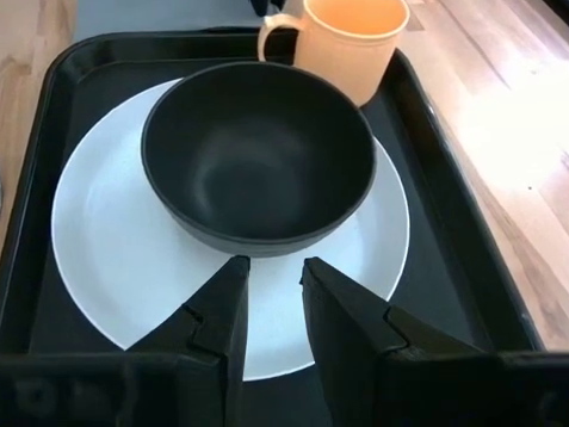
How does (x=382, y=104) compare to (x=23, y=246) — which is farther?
(x=382, y=104)

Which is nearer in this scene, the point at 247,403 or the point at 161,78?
the point at 247,403

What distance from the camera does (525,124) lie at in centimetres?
40.7

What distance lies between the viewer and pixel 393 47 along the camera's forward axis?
12.72 inches

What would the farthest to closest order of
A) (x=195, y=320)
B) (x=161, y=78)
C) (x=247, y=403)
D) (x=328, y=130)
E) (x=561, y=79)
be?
1. (x=561, y=79)
2. (x=161, y=78)
3. (x=328, y=130)
4. (x=247, y=403)
5. (x=195, y=320)

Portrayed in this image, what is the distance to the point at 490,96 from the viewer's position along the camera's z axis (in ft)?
1.39

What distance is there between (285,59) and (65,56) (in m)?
0.21

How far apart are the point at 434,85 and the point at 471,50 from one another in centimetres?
8.4

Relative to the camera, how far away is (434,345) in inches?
2.53

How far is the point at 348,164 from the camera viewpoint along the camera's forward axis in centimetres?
27.4

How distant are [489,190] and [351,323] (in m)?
0.33

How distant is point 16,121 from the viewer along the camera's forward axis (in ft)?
1.08

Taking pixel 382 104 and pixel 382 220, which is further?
pixel 382 104

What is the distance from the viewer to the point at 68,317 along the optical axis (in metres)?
0.25

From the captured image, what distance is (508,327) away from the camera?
0.907 feet

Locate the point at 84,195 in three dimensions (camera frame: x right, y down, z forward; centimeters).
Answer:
(-15.4, -1.4, 28.4)

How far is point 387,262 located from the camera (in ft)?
0.94

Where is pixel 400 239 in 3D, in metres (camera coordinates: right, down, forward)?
(0.084, 0.019, 0.296)

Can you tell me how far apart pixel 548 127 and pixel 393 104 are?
0.15m

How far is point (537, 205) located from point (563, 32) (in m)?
0.28

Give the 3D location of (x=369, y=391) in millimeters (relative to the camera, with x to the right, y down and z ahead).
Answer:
(14, 31, 68)

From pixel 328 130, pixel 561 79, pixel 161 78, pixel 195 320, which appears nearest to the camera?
pixel 195 320

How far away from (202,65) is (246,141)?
14.1cm
